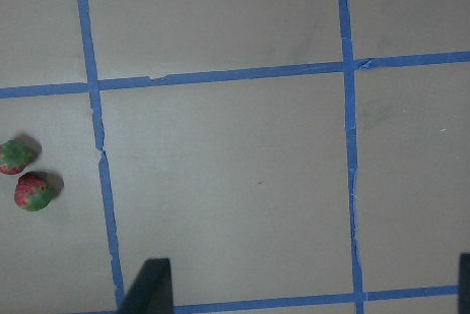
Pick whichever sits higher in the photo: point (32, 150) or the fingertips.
Point (32, 150).
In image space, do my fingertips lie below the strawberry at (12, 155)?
Yes.
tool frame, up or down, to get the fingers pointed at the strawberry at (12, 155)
Down.
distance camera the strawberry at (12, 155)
43.6 cm.
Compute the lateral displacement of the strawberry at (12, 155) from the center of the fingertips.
26.0 cm to the left.
